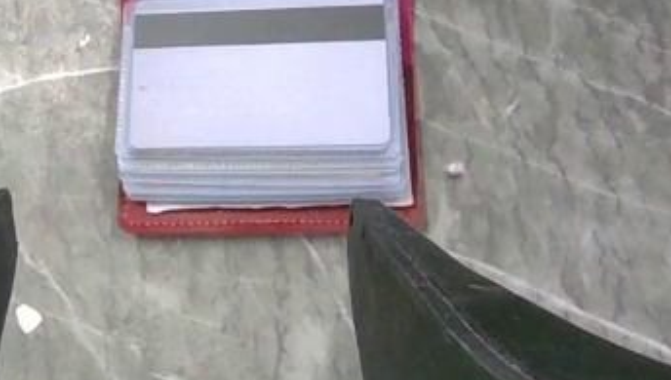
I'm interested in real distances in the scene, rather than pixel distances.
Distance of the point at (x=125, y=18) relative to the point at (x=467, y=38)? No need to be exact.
Estimated: 12 cm.

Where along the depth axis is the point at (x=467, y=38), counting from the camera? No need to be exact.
I'd estimate 31 cm.

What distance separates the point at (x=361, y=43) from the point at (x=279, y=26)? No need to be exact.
roughly 3 cm

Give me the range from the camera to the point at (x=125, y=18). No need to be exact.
29 cm or so.

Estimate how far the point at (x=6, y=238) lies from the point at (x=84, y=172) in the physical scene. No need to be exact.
It comes to 17 cm.

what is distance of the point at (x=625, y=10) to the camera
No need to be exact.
Somewhere near 31 cm.

